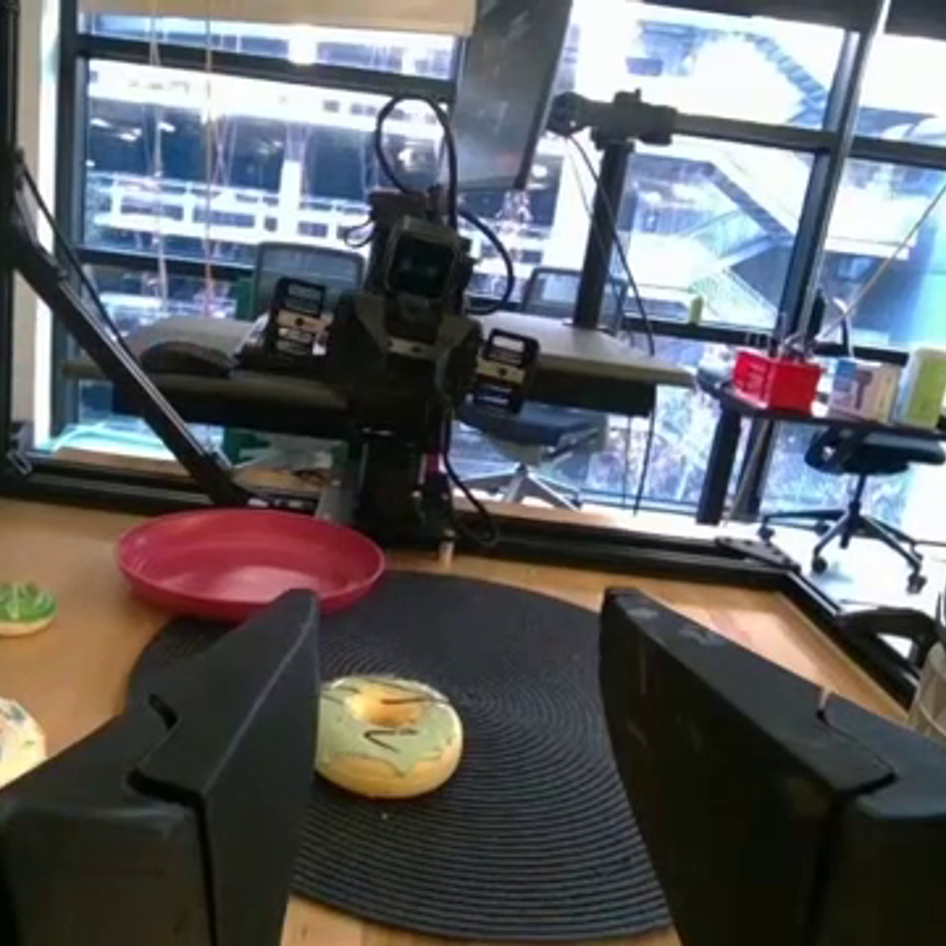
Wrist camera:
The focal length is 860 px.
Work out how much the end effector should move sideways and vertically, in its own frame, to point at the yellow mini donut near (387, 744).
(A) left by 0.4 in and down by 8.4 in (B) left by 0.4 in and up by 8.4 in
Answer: A
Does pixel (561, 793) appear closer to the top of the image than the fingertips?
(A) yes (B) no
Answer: B
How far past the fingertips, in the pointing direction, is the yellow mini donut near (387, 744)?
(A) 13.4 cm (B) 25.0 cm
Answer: B
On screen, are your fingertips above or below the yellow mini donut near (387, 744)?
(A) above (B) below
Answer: A
